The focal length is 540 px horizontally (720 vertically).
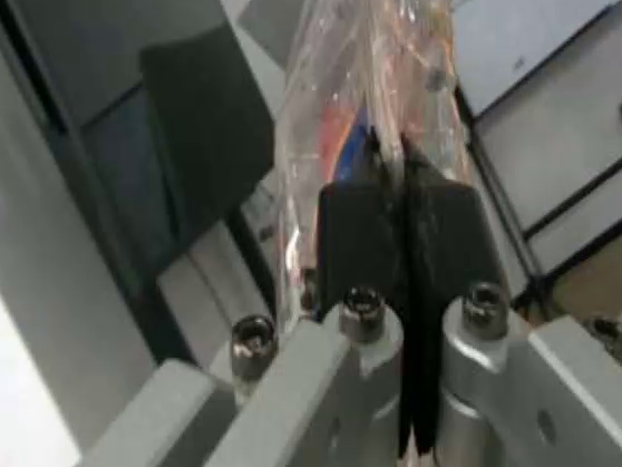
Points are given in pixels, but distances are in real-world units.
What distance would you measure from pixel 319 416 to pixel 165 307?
807 mm

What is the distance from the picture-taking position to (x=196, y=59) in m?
1.293

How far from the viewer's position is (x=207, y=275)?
126.2 cm

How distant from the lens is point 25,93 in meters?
0.794

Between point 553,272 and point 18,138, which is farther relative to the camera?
point 553,272

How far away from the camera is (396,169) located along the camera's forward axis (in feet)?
0.425

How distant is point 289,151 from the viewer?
161mm

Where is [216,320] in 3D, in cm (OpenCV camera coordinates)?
(-20.8, 14.2, 123.2)

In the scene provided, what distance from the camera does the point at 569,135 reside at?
2.920 meters

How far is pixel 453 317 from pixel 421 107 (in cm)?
5.8

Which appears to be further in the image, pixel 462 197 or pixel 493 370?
pixel 462 197

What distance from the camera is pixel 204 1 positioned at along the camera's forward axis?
1.534 meters

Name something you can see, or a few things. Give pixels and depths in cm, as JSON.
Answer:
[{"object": "tray", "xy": [360, 16], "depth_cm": 14.8}]

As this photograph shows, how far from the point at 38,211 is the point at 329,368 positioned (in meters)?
0.903

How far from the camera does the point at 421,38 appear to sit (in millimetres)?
144

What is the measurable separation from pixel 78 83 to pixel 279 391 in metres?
0.815

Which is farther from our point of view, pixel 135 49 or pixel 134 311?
pixel 135 49

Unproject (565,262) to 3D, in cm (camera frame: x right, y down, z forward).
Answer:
(142.2, 12.3, 300.3)
